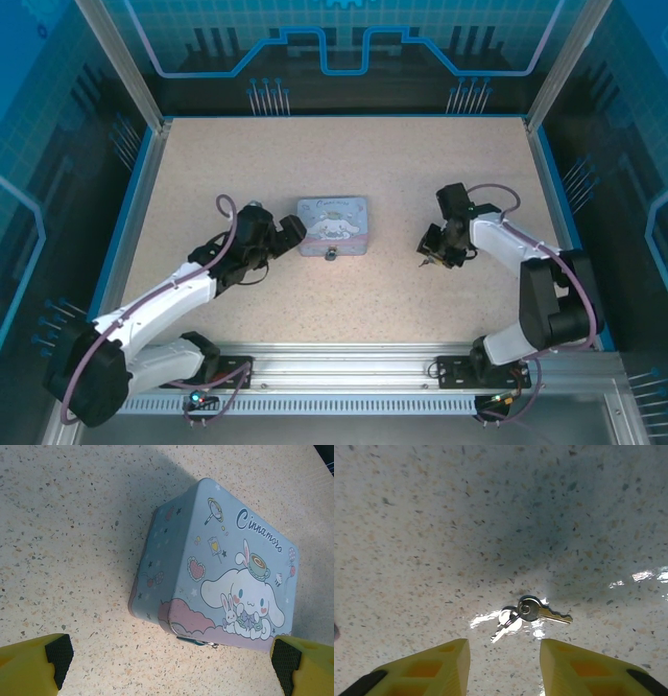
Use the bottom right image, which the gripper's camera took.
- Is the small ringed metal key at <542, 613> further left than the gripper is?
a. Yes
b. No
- b. No
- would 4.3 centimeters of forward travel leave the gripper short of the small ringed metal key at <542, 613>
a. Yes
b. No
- b. No
